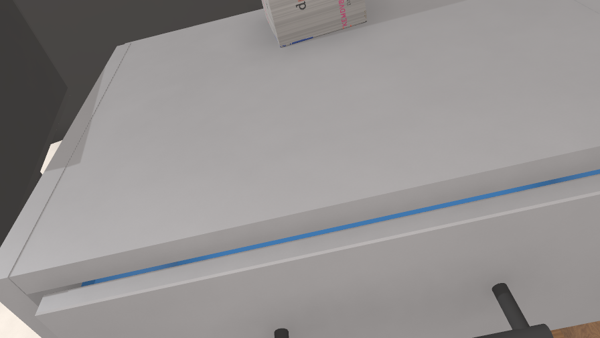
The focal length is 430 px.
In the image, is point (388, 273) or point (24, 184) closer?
point (388, 273)

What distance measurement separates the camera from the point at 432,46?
29.2cm

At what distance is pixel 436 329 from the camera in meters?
0.25

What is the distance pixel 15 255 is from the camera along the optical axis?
0.22 meters

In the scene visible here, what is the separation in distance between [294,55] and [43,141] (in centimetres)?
50.8

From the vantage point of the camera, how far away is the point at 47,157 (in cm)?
87.6

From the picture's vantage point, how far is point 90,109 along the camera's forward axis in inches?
13.01

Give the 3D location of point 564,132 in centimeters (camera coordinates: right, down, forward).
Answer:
(12.4, -1.7, 20.3)

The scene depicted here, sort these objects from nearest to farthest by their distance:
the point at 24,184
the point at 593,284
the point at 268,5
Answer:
the point at 593,284
the point at 268,5
the point at 24,184

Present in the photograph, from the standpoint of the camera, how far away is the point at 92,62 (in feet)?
2.79

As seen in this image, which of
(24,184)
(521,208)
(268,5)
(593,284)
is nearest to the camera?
(521,208)

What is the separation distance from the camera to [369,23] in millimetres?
343

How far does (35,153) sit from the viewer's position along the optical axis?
2.041 ft

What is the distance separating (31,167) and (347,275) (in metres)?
0.56

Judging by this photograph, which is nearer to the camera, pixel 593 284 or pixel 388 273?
pixel 388 273

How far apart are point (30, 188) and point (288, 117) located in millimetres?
480

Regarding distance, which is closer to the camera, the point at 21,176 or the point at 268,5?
the point at 268,5

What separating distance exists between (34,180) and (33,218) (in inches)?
16.52

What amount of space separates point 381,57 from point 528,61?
0.09 meters

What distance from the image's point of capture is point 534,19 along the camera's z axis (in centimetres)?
29.1

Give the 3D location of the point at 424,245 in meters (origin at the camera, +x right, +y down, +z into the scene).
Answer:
(0.059, 0.036, 0.204)

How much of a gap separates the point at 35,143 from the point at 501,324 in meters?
0.64

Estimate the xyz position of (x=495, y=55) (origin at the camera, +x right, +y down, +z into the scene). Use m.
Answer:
(0.120, -0.069, 0.266)
